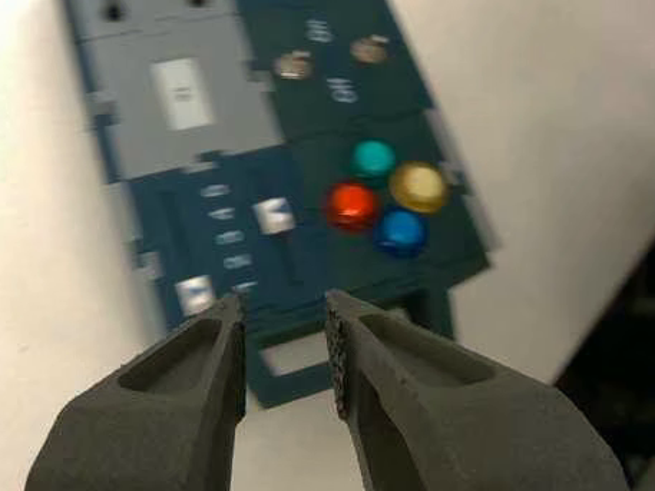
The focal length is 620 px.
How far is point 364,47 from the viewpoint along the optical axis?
420 millimetres

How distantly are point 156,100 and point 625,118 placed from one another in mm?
405

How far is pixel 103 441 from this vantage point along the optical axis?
2.87 inches

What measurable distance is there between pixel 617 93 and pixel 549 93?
0.211 ft

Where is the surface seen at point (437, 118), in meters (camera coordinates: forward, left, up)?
(0.418, -0.071, 0.085)

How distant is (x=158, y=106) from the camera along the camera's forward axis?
0.373 meters

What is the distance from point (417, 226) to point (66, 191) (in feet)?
0.802

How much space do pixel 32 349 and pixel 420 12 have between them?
415 mm

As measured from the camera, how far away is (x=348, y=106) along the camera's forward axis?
404 millimetres

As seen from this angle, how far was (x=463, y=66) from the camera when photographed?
0.537m

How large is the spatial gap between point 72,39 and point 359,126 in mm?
192

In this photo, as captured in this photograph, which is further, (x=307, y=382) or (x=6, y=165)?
(x=6, y=165)

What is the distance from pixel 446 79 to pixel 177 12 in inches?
9.39

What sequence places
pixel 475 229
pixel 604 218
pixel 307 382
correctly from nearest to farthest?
pixel 307 382
pixel 475 229
pixel 604 218

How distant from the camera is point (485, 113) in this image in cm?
52.8

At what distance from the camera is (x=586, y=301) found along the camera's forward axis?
19.76 inches

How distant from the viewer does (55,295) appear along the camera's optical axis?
0.404 meters

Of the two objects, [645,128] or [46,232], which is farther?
[645,128]

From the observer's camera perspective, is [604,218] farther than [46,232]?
Yes

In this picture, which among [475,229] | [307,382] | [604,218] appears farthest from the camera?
[604,218]

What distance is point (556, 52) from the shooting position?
1.852ft

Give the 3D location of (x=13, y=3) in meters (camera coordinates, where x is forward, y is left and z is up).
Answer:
(0.454, 0.248, 0.192)

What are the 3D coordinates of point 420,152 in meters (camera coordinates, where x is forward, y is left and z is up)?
(0.407, -0.058, 0.060)
